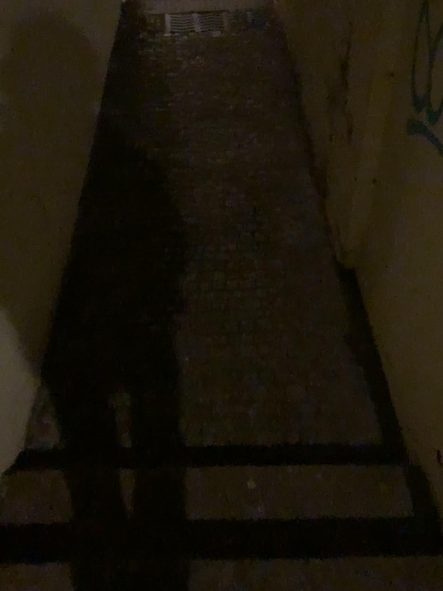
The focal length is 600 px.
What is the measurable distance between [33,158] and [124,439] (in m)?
1.18

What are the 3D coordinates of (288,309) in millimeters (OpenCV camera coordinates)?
(295, 59, 2645)

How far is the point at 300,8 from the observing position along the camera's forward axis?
3.68 metres

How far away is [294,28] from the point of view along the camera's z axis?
4.01m

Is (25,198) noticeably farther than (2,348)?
Yes

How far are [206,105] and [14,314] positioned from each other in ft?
7.56

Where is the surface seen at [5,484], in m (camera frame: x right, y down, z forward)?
(-0.70, 0.61, 2.01)

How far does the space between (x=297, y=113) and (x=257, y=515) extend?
8.85 ft

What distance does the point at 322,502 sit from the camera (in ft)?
6.20

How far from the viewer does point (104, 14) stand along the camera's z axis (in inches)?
171

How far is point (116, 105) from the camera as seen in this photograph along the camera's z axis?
3984 mm

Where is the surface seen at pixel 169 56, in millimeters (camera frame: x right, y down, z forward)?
(-388, -1792, 4499)

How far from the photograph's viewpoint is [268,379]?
2.39 metres

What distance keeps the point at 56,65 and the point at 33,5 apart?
0.36 metres

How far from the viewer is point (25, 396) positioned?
2.25 meters

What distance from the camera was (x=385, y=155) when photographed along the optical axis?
216 cm

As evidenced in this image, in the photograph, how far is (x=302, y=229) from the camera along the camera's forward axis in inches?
119

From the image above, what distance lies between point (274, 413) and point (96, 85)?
270cm

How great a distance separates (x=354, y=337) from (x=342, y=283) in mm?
319
